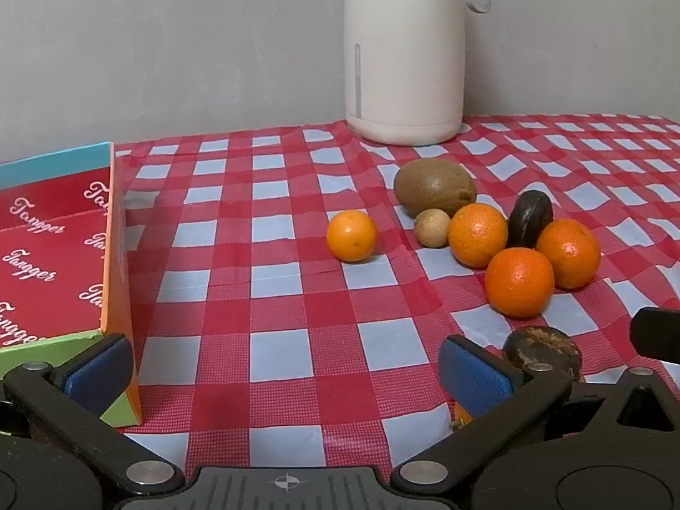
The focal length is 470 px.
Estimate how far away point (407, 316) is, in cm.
23.7
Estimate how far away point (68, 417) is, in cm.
7.2
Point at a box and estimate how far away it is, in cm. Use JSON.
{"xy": [5, 266], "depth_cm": 29.1}
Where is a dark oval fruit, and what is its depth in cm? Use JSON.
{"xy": [531, 215], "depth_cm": 25.0}
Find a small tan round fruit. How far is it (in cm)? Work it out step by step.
Pixel: (431, 224)
Edges: (429, 247), (433, 209)
Apparent span = √((433 − 429)² + (247 − 209)²) = 38 px
Physical span ≈ 2.4 cm
Depth = focal length × physical span ÷ apparent span = 470 × 2.4 ÷ 38 = 29.7 cm
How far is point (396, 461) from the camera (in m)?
0.161
